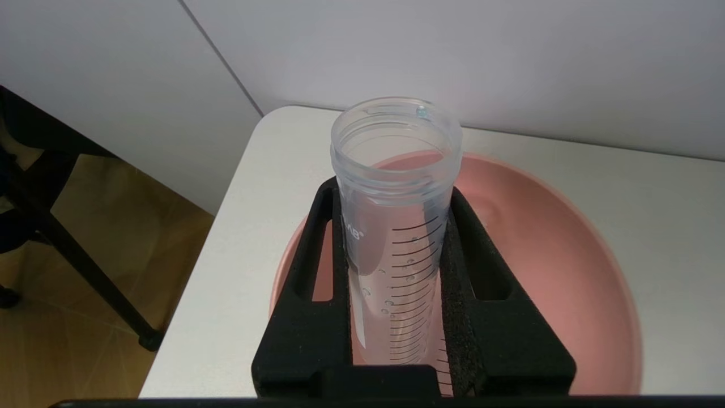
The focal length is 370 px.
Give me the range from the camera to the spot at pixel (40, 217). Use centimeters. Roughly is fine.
68 centimetres
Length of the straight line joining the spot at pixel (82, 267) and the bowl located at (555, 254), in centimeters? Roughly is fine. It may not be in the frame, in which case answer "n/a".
92 centimetres
